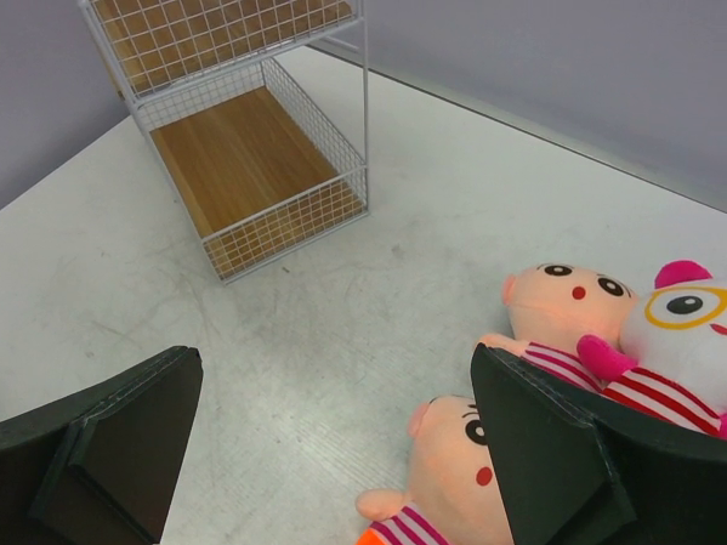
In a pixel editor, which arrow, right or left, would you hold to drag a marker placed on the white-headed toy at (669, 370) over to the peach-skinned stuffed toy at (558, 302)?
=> Left.
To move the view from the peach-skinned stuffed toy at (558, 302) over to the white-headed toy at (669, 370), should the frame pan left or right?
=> Right.
